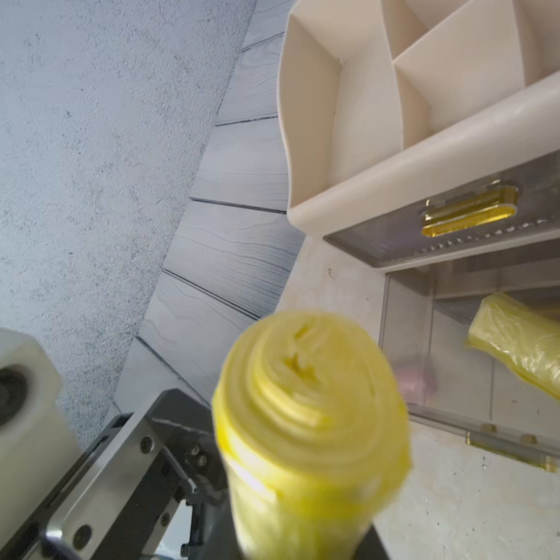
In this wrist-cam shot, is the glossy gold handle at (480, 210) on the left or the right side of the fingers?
Right

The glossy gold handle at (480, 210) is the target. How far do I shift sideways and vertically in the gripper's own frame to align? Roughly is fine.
Right by 9cm, then up by 4cm

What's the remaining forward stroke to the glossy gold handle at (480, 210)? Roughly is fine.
About 11cm

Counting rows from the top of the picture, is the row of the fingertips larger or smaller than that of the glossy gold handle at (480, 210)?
Larger

